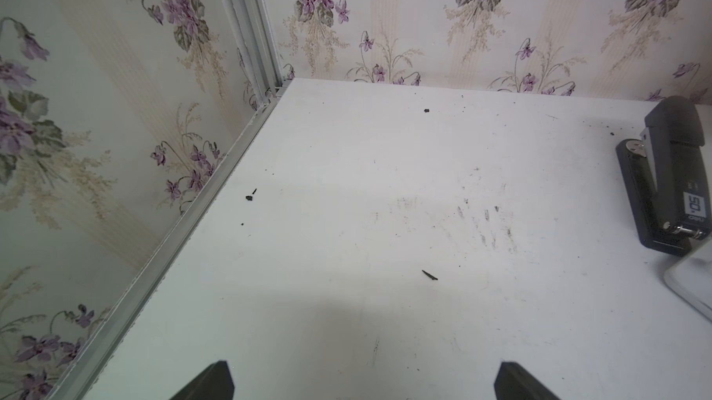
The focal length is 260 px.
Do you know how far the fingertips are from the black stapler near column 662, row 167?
Estimated at 317 mm.
